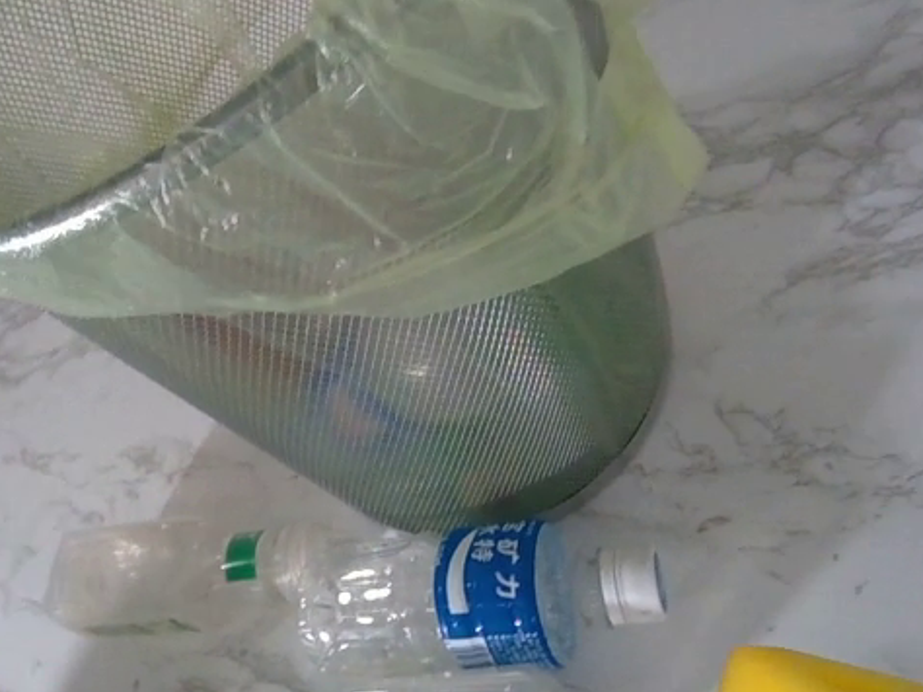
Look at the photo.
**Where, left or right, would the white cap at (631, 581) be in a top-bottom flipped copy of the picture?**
right

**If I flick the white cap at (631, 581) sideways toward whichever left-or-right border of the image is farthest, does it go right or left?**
left

